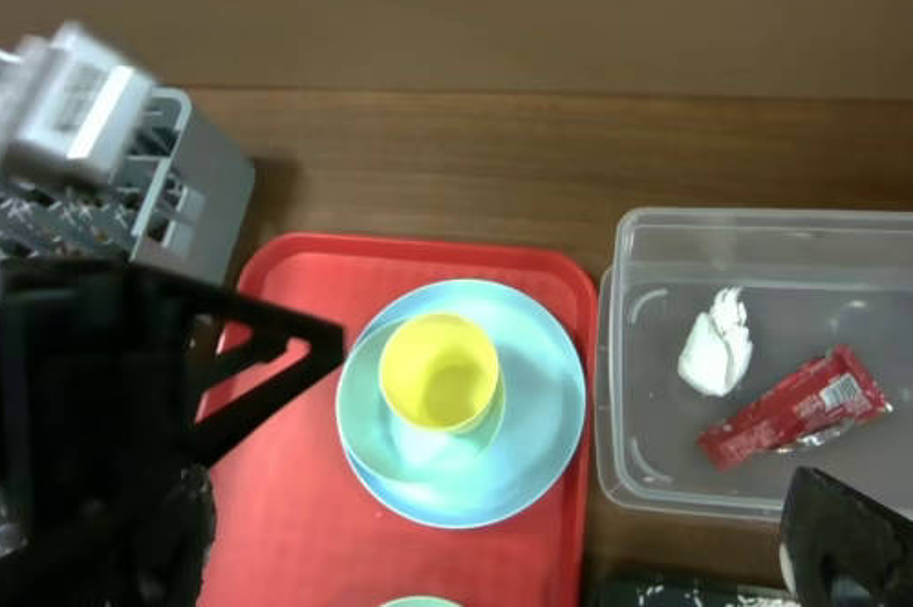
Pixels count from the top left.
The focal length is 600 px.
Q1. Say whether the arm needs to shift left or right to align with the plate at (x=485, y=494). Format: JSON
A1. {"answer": "left"}

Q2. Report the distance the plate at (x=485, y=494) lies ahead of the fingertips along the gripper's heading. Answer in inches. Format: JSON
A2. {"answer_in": 9.8}

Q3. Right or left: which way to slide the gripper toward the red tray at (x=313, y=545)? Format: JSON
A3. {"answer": "left"}

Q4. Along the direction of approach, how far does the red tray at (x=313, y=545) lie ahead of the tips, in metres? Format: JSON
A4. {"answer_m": 0.234}

